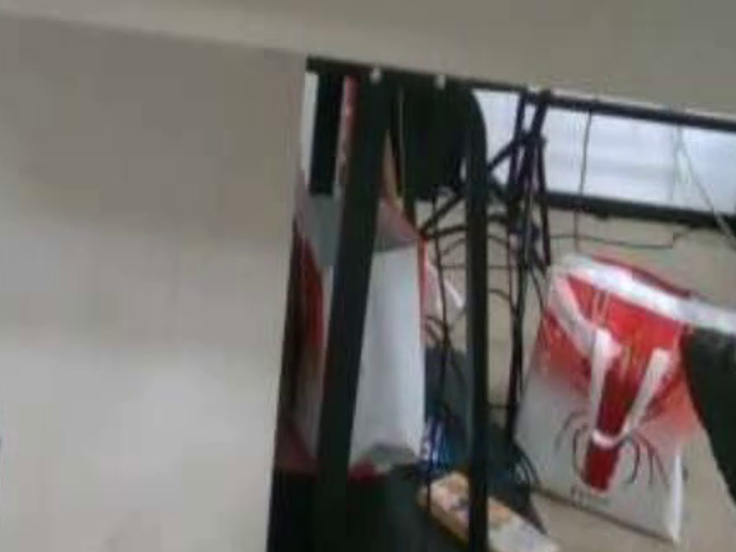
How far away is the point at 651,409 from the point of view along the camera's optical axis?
1387mm

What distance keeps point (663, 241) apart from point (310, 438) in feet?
7.15

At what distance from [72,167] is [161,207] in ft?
0.30

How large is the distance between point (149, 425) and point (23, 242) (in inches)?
7.77

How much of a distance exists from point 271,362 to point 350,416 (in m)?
0.20

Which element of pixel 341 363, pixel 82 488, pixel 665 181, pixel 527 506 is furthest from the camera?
pixel 665 181

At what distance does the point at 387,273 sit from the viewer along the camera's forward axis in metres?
1.13

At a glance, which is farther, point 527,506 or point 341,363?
point 527,506

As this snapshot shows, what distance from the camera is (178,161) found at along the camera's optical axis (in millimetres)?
808

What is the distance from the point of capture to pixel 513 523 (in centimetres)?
120.0

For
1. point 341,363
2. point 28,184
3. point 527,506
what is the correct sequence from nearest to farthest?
point 28,184 < point 341,363 < point 527,506

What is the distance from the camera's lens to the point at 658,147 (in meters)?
3.09

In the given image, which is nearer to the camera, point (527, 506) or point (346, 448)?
point (346, 448)

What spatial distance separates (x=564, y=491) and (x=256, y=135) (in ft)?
2.89

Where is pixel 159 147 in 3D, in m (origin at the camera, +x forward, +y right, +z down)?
(0.802, -0.207, -0.094)

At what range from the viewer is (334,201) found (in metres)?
1.21

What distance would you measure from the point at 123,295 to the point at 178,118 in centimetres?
15.1

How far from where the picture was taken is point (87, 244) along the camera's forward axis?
32.08 inches

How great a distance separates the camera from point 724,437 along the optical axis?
114 mm

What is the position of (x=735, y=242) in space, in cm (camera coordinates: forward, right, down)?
(317.2, 129.8, -8.3)

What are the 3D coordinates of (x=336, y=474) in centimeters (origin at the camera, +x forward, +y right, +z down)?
(105.8, -4.4, 19.1)

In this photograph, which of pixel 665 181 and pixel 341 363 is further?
pixel 665 181

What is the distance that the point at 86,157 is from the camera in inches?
31.22
